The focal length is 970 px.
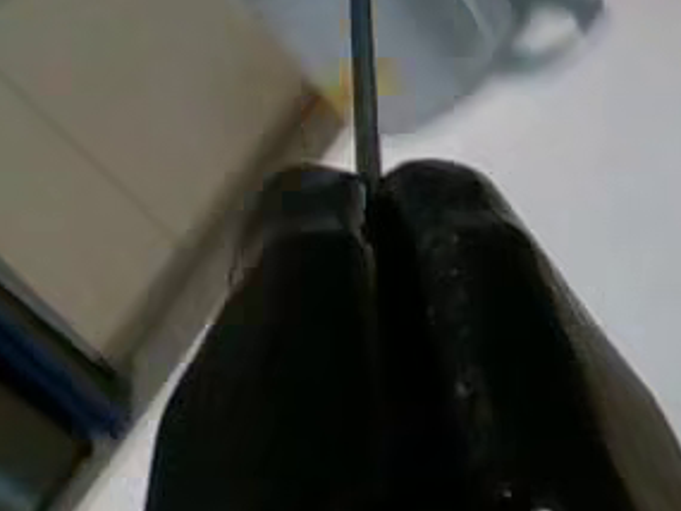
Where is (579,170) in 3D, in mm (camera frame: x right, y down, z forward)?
(66, -24, 271)

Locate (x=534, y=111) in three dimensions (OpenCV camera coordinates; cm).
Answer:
(6.1, -4.5, 30.3)

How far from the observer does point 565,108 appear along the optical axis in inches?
11.55

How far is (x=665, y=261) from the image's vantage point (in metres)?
0.230

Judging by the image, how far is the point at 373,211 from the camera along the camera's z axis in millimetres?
95

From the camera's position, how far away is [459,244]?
0.078 m

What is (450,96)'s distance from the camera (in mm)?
327

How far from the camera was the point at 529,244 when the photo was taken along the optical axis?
8.0 centimetres

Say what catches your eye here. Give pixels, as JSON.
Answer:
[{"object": "fork", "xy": [364, 15]}]

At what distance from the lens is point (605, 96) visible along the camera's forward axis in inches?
11.19

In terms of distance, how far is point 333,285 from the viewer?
0.073 m
